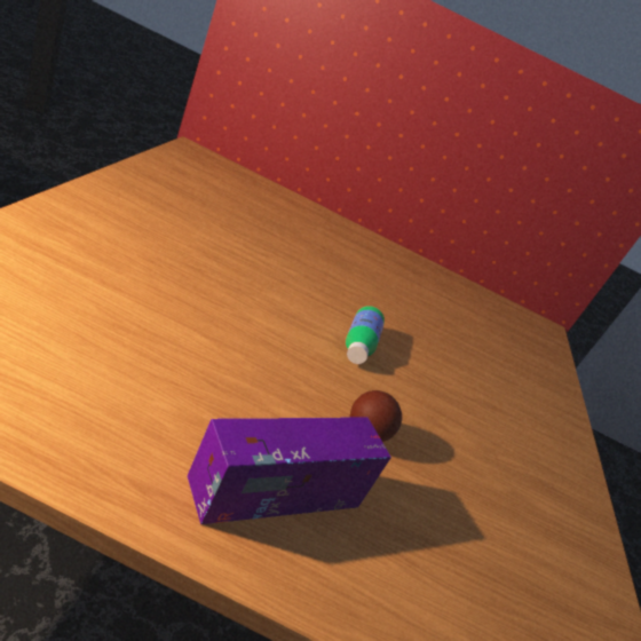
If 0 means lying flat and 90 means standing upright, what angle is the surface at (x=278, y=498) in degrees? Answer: 90
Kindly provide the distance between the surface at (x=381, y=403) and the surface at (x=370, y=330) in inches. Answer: 7
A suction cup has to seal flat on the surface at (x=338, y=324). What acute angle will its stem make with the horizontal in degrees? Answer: 90
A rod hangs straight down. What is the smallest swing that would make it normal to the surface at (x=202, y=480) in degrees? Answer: 90
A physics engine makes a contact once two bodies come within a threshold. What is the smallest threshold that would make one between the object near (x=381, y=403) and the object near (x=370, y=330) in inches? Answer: 4
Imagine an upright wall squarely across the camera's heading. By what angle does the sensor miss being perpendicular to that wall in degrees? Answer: 60
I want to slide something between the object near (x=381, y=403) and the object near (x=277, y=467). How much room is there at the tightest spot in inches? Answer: 2
